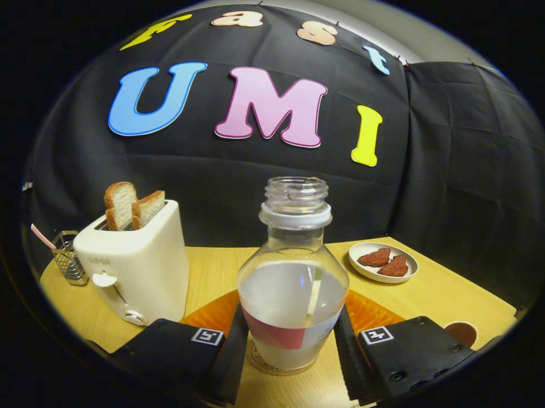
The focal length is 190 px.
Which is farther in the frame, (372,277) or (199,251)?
(199,251)

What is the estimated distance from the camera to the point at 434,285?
0.278 meters

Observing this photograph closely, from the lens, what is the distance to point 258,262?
8.9 centimetres

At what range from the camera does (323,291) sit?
75mm

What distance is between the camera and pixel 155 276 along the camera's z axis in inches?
6.60

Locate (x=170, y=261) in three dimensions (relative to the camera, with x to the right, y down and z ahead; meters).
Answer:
(-0.150, 0.091, 0.227)

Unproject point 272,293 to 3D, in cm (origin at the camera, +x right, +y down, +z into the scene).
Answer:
(-0.1, 4.7, 7.7)

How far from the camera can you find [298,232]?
8.0 centimetres

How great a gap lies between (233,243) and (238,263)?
17.3 centimetres

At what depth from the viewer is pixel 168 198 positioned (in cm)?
46.9

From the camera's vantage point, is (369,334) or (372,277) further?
(372,277)

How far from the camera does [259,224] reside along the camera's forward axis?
1.917 feet

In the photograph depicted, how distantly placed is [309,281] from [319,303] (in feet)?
0.046

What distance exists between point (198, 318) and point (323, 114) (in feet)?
2.284

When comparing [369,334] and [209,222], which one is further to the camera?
[209,222]

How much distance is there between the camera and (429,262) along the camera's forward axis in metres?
0.392

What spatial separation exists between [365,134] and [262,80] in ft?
1.590

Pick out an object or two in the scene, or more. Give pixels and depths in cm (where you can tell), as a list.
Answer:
- wire holder (68, 258)
- clear bottle (292, 283)
- small brown cup (461, 331)
- orange ribbed mat (366, 311): 8.1 cm
- white toaster (134, 266)
- white plate (383, 262): 39.4 cm
